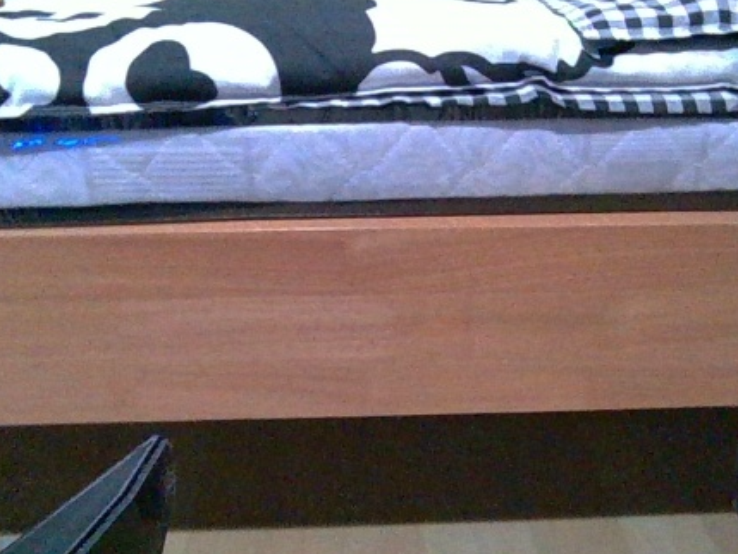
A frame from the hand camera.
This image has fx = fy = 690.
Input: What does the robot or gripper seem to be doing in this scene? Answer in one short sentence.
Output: It seems to be facing the side of a bed, with no object visibly being handled.
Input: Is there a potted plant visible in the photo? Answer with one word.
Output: No
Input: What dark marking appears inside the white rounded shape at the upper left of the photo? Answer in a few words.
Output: A black heart-like shape
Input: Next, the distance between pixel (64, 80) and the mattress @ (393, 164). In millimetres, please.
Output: 212
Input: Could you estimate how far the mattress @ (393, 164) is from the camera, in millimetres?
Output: 459
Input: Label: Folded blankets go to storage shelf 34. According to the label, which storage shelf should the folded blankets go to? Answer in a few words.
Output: Shelf 34
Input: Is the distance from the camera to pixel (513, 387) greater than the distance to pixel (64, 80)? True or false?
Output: True
